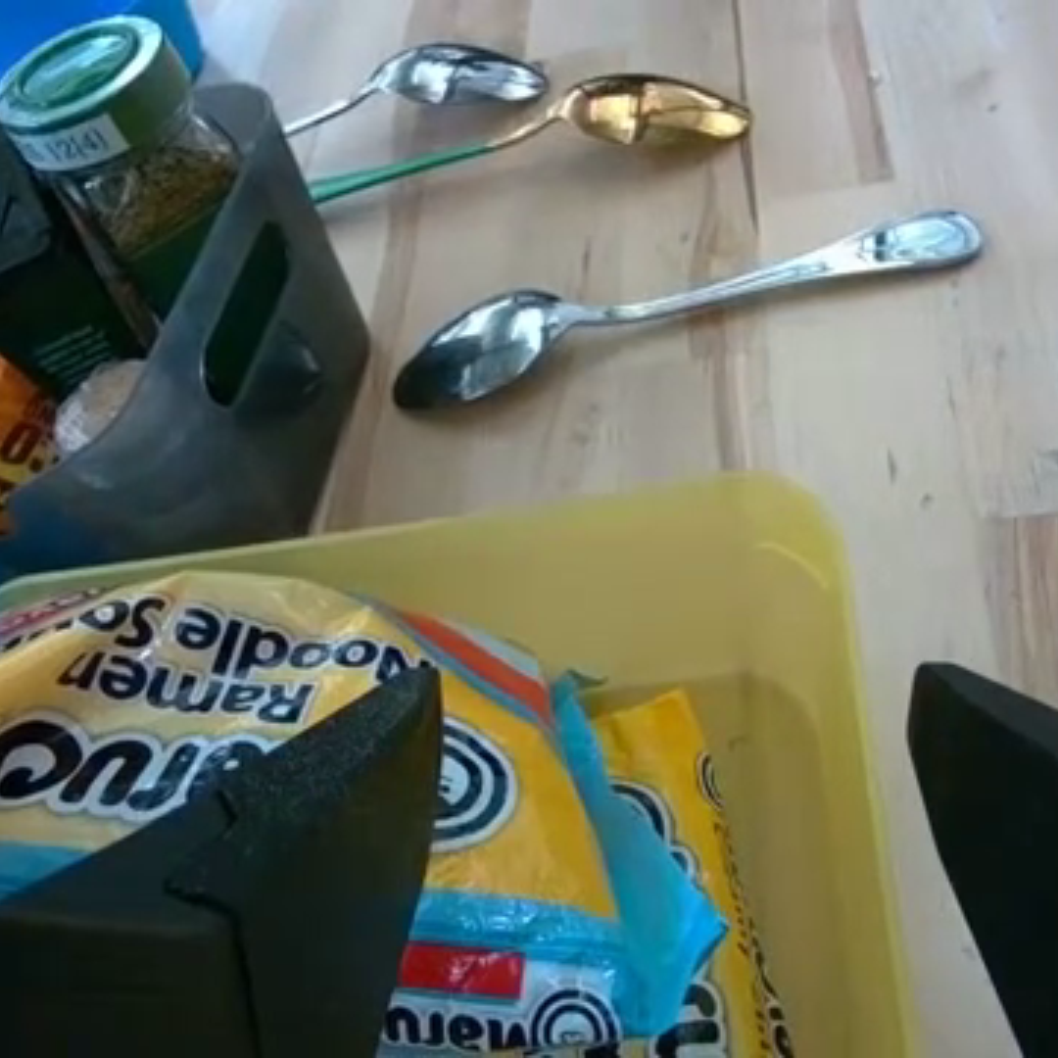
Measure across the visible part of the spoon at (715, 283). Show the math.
Physical size ~ 17.4 cm
Opposite edges: (402, 372), (962, 214)
Apparent size = sqrt((962 - 402)**2 + (372 - 214)**2) = 582 px
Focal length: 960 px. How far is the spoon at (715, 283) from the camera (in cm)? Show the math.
Distance = focal length * physical size / apparent size = 960 * 17.4 / 582 = 28.7 cm
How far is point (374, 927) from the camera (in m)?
0.08
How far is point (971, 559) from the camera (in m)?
0.23
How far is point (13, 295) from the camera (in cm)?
22.4
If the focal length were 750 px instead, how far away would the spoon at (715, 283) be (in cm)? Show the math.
Distance = focal length * physical size / apparent size = 750 * 17.4 / 582 = 22.4 cm
